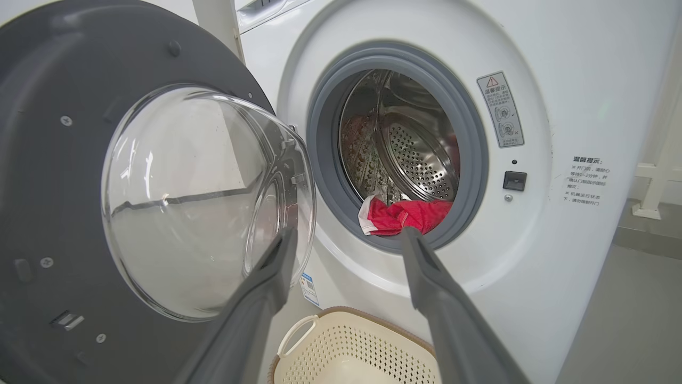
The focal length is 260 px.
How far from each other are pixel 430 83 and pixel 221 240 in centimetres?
29.2

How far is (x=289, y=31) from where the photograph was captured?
0.401 metres

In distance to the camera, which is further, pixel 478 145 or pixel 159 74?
pixel 478 145

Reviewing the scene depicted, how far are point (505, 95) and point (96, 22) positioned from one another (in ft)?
1.209

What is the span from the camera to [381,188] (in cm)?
69.4

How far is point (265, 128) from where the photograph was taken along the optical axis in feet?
1.045

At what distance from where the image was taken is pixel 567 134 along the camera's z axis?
23.2 centimetres

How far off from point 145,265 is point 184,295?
5.0cm

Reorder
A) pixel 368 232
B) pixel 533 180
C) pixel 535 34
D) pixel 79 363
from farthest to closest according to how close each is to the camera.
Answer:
pixel 368 232, pixel 533 180, pixel 535 34, pixel 79 363

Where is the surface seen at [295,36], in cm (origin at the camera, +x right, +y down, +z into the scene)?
(-6.8, -23.7, 39.6)

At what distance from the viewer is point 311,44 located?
0.403 metres

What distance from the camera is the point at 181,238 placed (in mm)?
236

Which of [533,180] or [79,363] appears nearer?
[79,363]

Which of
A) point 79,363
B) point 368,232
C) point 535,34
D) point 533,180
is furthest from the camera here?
point 368,232

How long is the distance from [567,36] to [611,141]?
0.316ft

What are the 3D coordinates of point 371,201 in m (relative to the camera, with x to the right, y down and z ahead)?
(0.062, 0.022, 0.536)

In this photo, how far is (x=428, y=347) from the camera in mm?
438

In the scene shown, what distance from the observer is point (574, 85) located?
217 mm

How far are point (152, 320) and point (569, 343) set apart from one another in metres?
0.445

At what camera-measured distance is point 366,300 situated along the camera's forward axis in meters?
0.534

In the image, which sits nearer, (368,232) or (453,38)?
(453,38)

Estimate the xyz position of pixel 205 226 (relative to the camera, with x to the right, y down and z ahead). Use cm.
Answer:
(-13.2, 3.4, 25.4)

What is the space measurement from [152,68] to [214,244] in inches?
6.82
